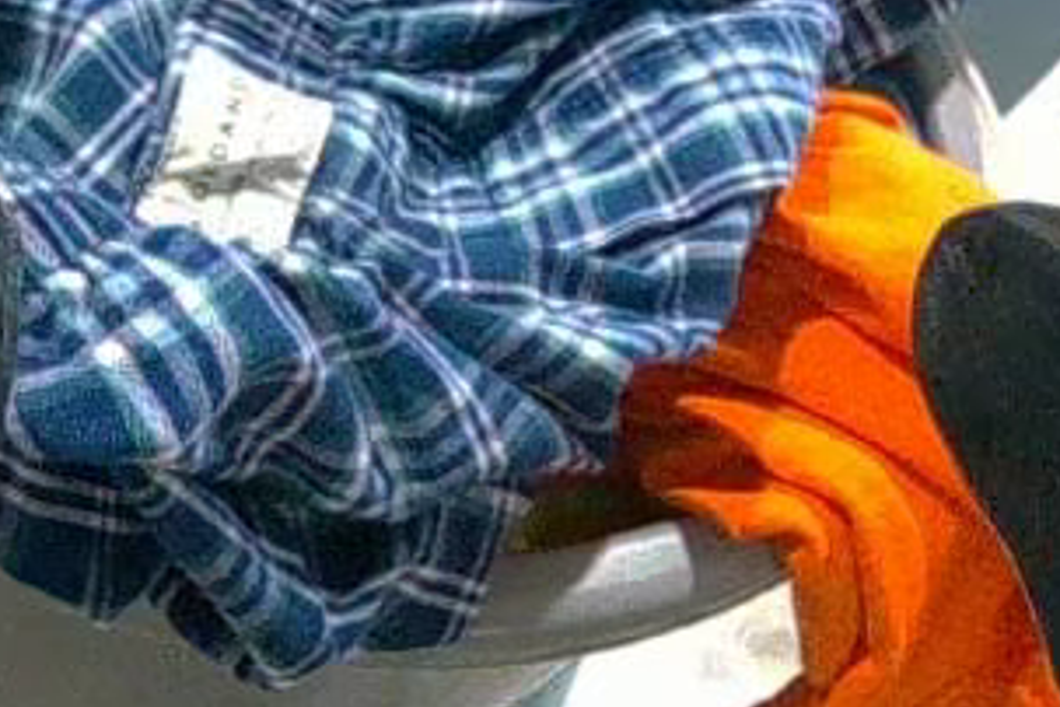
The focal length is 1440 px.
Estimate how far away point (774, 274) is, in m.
0.261
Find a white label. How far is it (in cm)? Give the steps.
Location: (236, 166)
Edge pixels: (171, 133), (310, 180)
Size in the image = √((310 − 171)² + (180 − 133)²) = 147 px
Actual size ≈ 2.4 cm
Depth = focal length × actual size ÷ size in the image = 1440 × 2.4 ÷ 147 = 23.5 cm
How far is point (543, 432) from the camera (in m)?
0.210
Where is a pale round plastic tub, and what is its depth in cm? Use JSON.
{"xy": [627, 561], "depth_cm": 24.6}
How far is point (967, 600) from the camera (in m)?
0.258
